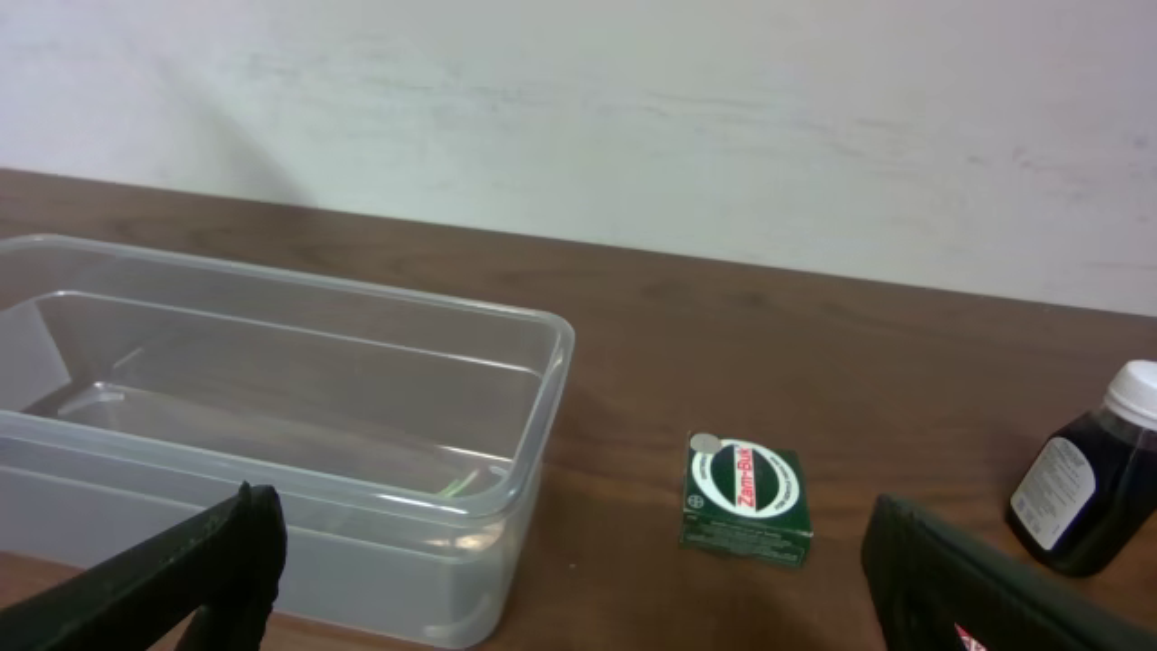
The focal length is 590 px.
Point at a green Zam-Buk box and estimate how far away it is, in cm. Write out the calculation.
Position in the image: (745, 500)
Edge pixels: (686, 488), (806, 511)
Span in pixels = √((806 − 686)² + (511 − 488)²) = 122 px
Physical span ≈ 6.0 cm
Distance = focal length × physical span / span in pixels = 590 × 6.0 / 122 = 29.0 cm
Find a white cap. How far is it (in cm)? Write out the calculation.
Position in the image: (1130, 398)
Edge pixels: (1130, 362), (1130, 422)
Span in pixels = 422 − 362 = 60 px
Physical span ≈ 2.8 cm
Distance = focal length × physical span / span in pixels = 590 × 2.8 / 60 = 27.5 cm
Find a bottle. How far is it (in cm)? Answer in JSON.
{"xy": [1081, 503], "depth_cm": 28.3}
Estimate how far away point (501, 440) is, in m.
0.346
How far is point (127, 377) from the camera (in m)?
0.360
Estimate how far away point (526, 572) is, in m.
0.279
